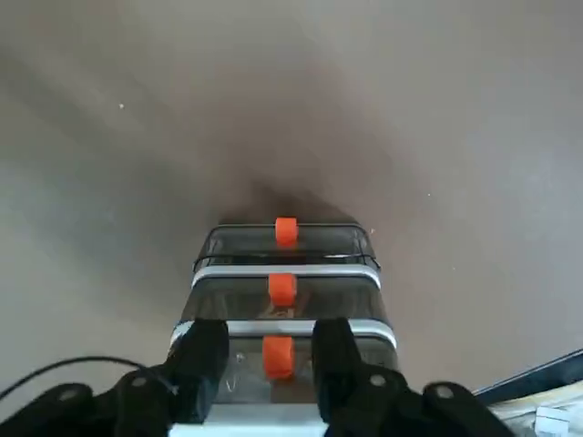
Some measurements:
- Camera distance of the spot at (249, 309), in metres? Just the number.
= 0.214
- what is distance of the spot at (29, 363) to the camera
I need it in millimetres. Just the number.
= 390
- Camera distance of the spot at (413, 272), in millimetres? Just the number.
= 305
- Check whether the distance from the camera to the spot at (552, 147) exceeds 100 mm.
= Yep.
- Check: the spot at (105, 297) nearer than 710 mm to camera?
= Yep.
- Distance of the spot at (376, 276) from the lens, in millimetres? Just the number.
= 238
